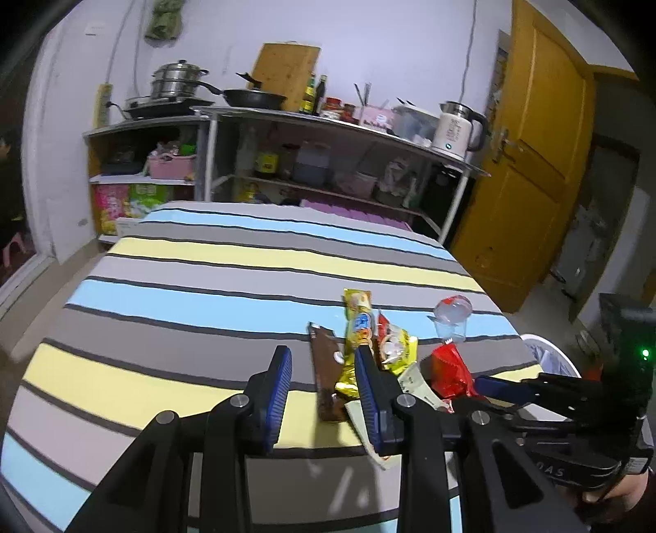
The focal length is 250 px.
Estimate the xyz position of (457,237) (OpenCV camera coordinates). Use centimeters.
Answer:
(63.4, -23.5, 107.5)

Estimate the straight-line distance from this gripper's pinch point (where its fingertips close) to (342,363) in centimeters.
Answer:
6.9

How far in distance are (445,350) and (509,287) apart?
1.476 m

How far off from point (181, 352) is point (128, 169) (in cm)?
119.9

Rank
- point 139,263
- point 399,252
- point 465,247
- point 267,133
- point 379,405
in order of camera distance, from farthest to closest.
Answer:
1. point 465,247
2. point 267,133
3. point 399,252
4. point 139,263
5. point 379,405

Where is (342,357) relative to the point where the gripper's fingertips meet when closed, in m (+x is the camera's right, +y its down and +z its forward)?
(0.015, 0.024, 0.069)

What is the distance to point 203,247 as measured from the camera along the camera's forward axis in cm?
29.8

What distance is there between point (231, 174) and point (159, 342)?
1120mm

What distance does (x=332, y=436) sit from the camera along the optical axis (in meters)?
0.149

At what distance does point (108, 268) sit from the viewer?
0.721 feet

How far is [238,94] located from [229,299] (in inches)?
38.24

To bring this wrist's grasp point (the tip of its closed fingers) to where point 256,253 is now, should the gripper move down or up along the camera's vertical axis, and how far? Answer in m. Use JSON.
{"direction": "up", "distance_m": 0.076}

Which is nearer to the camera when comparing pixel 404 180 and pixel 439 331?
pixel 439 331

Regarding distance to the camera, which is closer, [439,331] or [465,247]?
[439,331]

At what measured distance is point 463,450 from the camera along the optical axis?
58 millimetres

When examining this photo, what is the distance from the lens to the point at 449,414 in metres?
0.069

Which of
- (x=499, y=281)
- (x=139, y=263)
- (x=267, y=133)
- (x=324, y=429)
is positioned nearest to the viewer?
(x=324, y=429)

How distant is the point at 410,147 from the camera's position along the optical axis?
2.663 ft

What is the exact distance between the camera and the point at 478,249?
110.1 centimetres

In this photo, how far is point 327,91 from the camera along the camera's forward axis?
1.000 meters

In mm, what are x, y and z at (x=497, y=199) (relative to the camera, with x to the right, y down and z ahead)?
(818, -413, 942)

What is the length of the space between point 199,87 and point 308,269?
125.9cm

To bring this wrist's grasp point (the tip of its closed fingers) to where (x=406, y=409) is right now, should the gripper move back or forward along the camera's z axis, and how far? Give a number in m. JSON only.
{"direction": "back", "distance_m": 0.060}

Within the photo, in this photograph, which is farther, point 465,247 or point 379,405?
point 465,247

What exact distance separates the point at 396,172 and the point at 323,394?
44.50 inches

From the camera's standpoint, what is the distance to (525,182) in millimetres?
876

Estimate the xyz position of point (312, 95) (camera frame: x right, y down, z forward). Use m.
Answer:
(-0.061, -0.931, 0.971)
